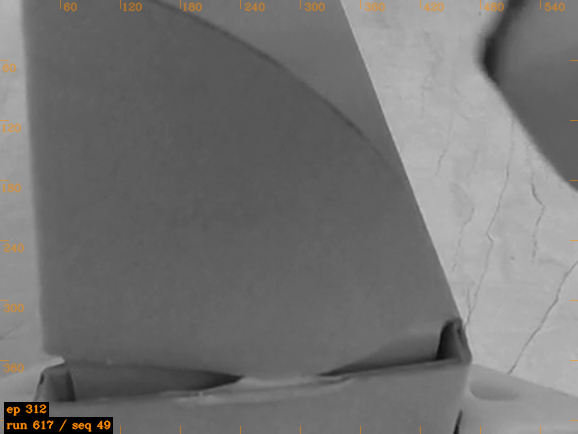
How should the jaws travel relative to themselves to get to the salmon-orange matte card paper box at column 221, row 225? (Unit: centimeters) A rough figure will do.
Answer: left: 0 centimetres, up: 5 centimetres and back: 3 centimetres
